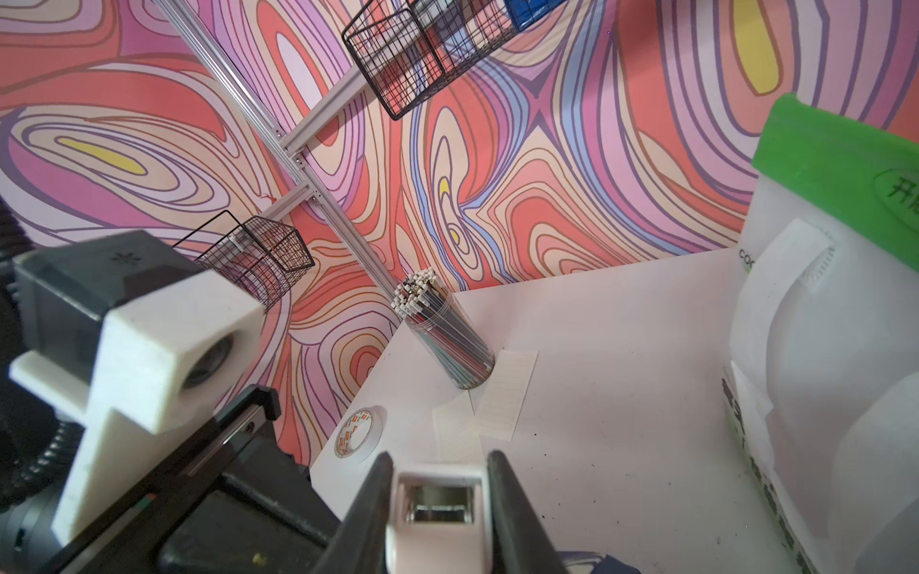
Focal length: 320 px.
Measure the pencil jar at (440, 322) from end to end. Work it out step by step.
Real span: about 20.2 cm
Edge pixels: (405, 280), (487, 378)
Span in the image = sqrt((487 - 405)^2 + (378 - 280)^2) = 128 px
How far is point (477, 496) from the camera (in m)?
0.09
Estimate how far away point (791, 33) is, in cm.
32.8
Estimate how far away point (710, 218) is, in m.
0.46
